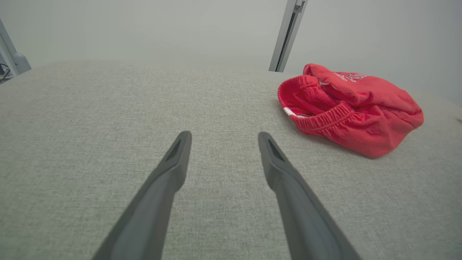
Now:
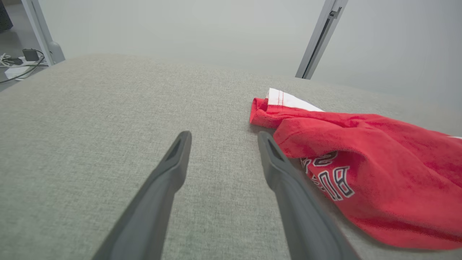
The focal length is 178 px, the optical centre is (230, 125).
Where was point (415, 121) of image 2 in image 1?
hidden
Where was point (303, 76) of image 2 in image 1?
[276, 69]
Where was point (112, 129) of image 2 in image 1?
[77, 132]
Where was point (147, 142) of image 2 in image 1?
[113, 141]
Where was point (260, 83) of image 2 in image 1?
[229, 78]
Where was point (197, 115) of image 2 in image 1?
[164, 112]
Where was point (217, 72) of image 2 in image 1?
[186, 70]
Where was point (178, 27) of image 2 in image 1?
[148, 29]
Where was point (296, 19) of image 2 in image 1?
[263, 15]
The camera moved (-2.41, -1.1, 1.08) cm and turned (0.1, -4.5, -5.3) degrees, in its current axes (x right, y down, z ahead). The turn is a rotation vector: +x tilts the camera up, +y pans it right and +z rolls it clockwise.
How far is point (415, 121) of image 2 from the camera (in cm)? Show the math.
Match in image 1: hidden, so can't triangulate
Estimated depth: about 29.1 cm
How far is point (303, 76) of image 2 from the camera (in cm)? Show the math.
Match in image 1: (276, 69)
Lens distortion: small
With the camera's turn undone = (276, 69) rotated by (-0.1, 4.5, 5.3) degrees = (296, 73)
Shift in x = 296 - 303 = -7 px, too small to triangulate
Estimated depth: about 69.8 cm
